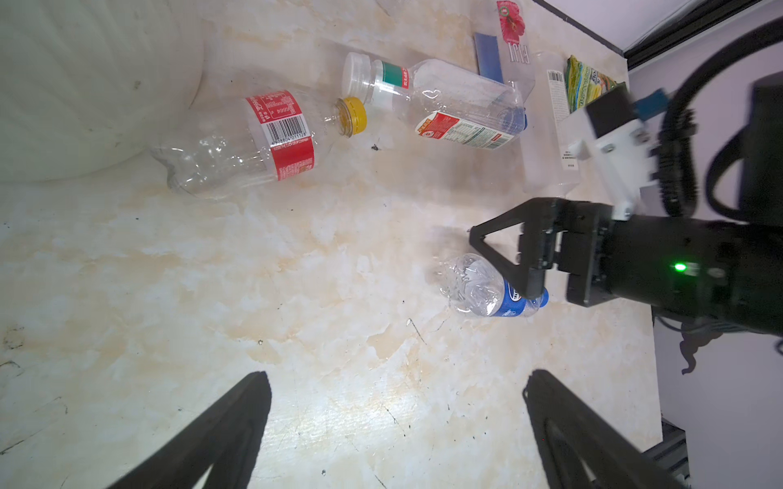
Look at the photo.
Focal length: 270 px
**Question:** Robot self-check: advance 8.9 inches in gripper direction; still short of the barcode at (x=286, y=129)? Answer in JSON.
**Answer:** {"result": false}

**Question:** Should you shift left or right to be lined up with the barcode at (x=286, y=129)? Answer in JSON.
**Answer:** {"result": "left"}

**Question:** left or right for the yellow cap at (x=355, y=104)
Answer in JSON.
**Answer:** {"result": "left"}

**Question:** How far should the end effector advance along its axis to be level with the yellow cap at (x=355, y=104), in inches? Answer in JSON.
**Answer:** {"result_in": 8.2}

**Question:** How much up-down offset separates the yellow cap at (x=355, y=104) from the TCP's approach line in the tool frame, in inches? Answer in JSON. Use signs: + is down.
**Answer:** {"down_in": -2.9}

